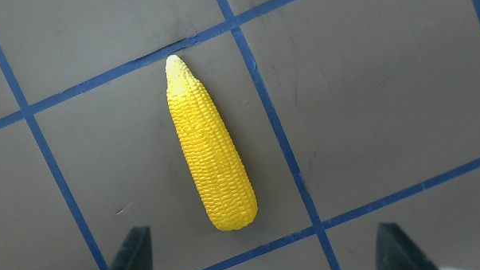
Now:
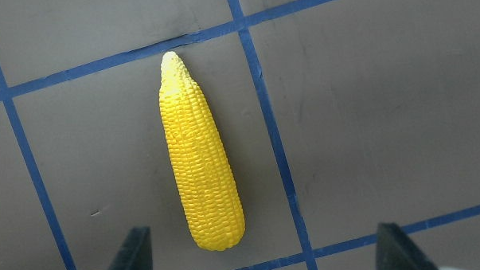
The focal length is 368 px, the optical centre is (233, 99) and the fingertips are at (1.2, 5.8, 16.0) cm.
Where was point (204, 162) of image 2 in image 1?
[214, 150]
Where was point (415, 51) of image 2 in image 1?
[392, 29]
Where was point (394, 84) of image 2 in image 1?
[377, 60]
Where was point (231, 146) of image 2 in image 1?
[236, 134]
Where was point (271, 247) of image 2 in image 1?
[283, 223]
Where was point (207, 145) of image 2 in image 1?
[215, 134]
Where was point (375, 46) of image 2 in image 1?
[355, 29]
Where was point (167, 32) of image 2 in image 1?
[167, 38]
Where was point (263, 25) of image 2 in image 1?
[252, 22]
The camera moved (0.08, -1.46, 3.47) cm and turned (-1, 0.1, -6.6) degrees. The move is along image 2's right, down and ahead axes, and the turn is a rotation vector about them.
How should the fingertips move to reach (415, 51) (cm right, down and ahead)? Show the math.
Match in image 1: (392, 29)
Lens distortion: small
Without the rotation = (392, 29) rotated by (1, -0.1, 6.6) degrees = (399, 41)
Parallax in x = 399 - 415 = -16 px
Pixels from centre = 399 - 233 = 166 px
Depth = (focal length · move right - pixels from centre · move ahead) / parallax = (368 · 0.08 - 166 · 3.47) / (-16) = (29.44 - 576.02) / (-16) = -546.58 / (-16) = 34.2 cm
Right of the camera = (x - centre x) · depth / focal length = (415 - 233) · 34.2 / 368 = 16.9 cm
Down from the camera = (y - centre y) · depth / focal length = (51 - 99) · 34.2 / 368 = -4.5 cm
From the fingertips = (right, down, depth) - fingertips = (16.9, -4.5, 34.2) - (1.2, 5.8, 16.0) = (15.7, -10.3, 18.2) cm
Would the fingertips close on that exact spot? no
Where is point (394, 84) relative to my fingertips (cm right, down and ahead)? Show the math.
Match in image 1: (377, 60)
Lens distortion: small
Without the rotation = (377, 60) rotated by (1, -0.1, 6.6) degrees = (380, 70)
Parallax in x = 380 - 394 = -14 px
Pixels from centre = 380 - 233 = 147 px
Depth = (focal length · move right - pixels from centre · move ahead) / parallax = (368 · 0.08 - 147 · 3.47) / (-14) = (29.44 - 510.09) / (-14) = -480.65 / (-14) = 34.3 cm
Right of the camera = (x - centre x) · depth / focal length = (394 - 233) · 34.3 / 368 = 15.0 cm
Down from the camera = (y - centre y) · depth / focal length = (84 - 99) · 34.3 / 368 = -1.4 cm
From the fingertips = (right, down, depth) - fingertips = (15.0, -1.4, 34.3) - (1.2, 5.8, 16.0) = (13.8, -7.2, 18.3) cm
Would the fingertips close on that exact spot? no
